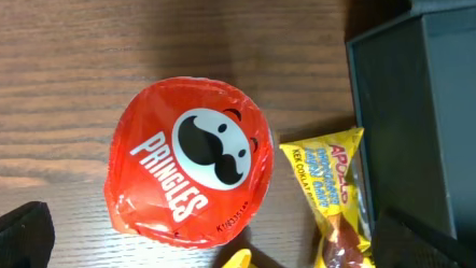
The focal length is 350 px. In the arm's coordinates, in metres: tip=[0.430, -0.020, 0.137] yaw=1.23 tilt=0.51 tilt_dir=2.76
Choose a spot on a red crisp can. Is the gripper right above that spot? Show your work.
Red crisp can: at (190, 171)
Spot straight below the gripper: (204, 189)
Gap right in the picture ≈ -0.006 m
Gap up in the picture ≈ 0.007 m
Picture right, in the arm's axes = (cos(yaw), sin(yaw)) = (cos(1.23), sin(1.23)) = (0.334, 0.942)
Picture up, in the arm's axes = (-sin(yaw), cos(yaw)) = (-0.942, 0.334)
Move = gap right × picture right + gap up × picture up = -0.006 × (0.334, 0.942) + 0.007 × (-0.942, 0.334) = (-0.009, -0.003) m
Goal = tip + move = (0.430, -0.020) + (-0.009, -0.003) = (0.421, -0.023) m
Distance to move = √((-0.009)² + (-0.003)²) = 0.009 m
Lined up (within 0.02 m)? 0.009 < 0.02, so yes
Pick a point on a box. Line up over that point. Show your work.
Box: at (452, 65)
Spot straight below the gripper: (204, 189)
Gap right in the picture ≈ 0.171 m
Gap up in the picture ≈ 0.067 m
Picture right, in the arm's axes = (cos(yaw), sin(yaw)) = (cos(1.23), sin(1.23)) = (0.334, 0.942)
Picture up, in the arm's axes = (-sin(yaw), cos(yaw)) = (-0.942, 0.334)
Move = gap right × picture right + gap up × picture up = 0.171 × (0.334, 0.942) + 0.067 × (-0.942, 0.334) = (-0.006, 0.183) m
Goal = tip + move = (0.430, -0.020) + (-0.006, 0.183) = (0.424, 0.163) m
Distance to move = √((-0.006)² + 0.183²) = 0.183 m
Lined up to begin with (within 0.02 m)? 0.183 ≥ 0.02, so no
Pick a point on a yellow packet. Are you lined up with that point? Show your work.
Yellow packet: at (319, 155)
Spot straight below the gripper: (204, 189)
Gap right in the picture ≈ 0.073 m
Gap up in the picture ≈ 0.006 m
Picture right, in the arm's axes = (cos(yaw), sin(yaw)) = (cos(1.23), sin(1.23)) = (0.334, 0.942)
Picture up, in the arm's axes = (-sin(yaw), cos(yaw)) = (-0.942, 0.334)
Move = gap right × picture right + gap up × picture up = 0.073 × (0.334, 0.942) + 0.006 × (-0.942, 0.334) = (0.019, 0.071) m
Goal = tip + move = (0.430, -0.020) + (0.019, 0.071) = (0.449, 0.051) m
Distance to move = √(0.019² + 0.071²) = 0.073 m
Lined up (within 0.02 m)? 0.073 ≥ 0.02, so no
